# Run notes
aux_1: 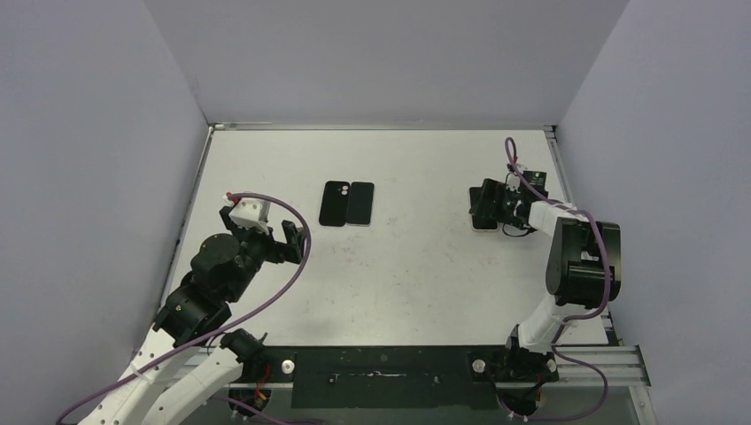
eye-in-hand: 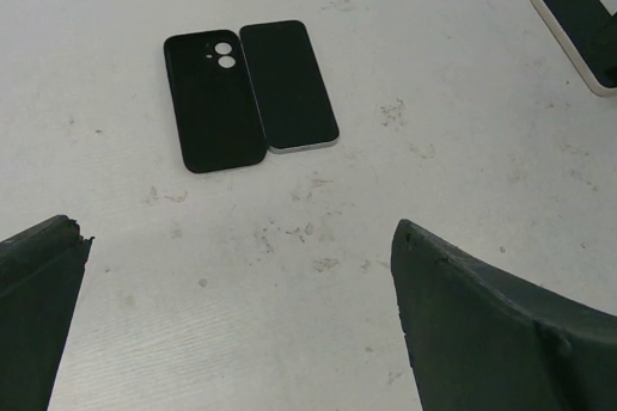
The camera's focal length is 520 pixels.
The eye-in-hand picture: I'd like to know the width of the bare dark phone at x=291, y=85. It's about 7.0 cm across.
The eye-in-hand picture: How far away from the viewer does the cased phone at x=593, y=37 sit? 54.9 cm.
